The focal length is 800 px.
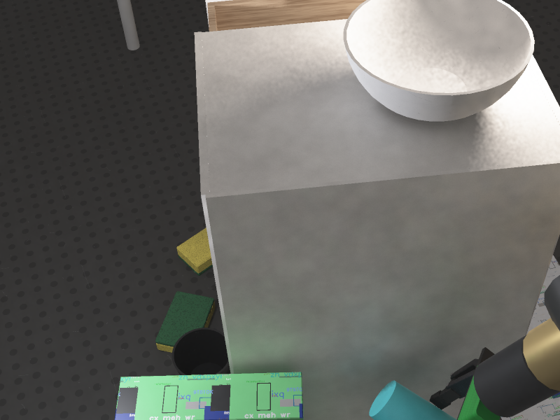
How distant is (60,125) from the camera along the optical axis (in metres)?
1.629

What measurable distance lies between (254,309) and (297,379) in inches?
4.21

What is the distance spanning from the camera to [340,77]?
76.7cm

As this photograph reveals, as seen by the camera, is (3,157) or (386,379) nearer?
(386,379)

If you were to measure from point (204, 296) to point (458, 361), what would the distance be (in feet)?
1.668

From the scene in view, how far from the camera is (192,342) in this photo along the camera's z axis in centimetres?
119.6

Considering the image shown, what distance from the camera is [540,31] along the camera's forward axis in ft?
5.824

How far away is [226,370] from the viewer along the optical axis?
1.152 metres

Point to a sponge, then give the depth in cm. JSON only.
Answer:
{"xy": [184, 318], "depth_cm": 126.2}

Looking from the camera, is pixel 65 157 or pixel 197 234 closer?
pixel 197 234

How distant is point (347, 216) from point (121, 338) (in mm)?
681

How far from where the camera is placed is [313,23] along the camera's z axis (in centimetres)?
82.9

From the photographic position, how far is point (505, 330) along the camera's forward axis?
86.1 cm

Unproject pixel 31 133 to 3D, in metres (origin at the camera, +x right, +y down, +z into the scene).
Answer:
(-0.503, -0.155, 1.616)

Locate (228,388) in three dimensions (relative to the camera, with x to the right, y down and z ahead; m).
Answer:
(-0.054, 0.189, 0.840)

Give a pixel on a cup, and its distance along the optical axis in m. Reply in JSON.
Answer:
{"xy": [201, 353], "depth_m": 1.216}

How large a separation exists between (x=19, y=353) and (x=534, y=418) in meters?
0.791

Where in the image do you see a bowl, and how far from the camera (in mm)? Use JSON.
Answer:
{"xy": [437, 54], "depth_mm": 770}

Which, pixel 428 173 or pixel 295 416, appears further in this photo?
pixel 295 416

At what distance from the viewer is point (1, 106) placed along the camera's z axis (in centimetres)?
167.9
